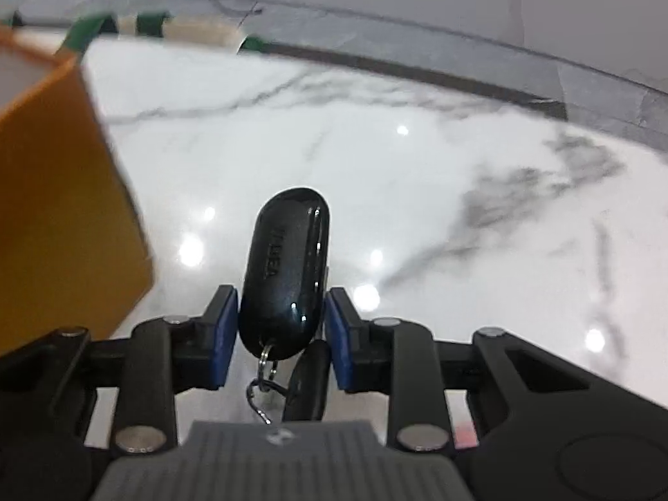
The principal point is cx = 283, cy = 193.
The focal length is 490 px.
Taking the camera as the origin, where is the black key fob? Express it as x, y, z in centimetres along x right, y down, z forward.
(0.1, 2.7, 13.5)
